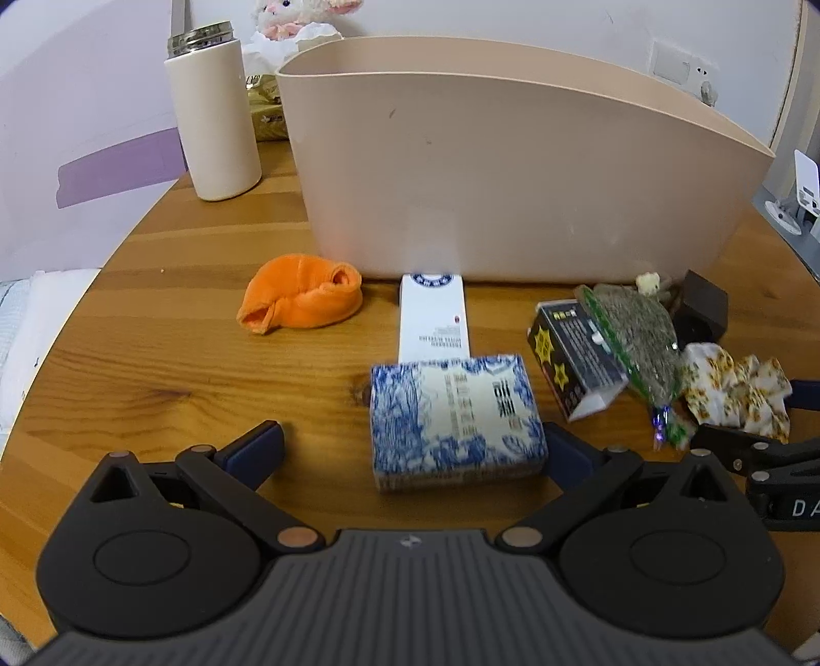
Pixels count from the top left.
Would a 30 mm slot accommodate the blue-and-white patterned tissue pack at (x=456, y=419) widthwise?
nope
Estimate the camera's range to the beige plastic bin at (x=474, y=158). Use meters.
Maybe 0.144 m.
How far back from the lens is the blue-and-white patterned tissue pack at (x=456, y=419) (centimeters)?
I'd estimate 13.6 cm.
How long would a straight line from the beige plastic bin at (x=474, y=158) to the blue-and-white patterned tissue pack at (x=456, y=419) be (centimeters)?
roughly 10.4 cm
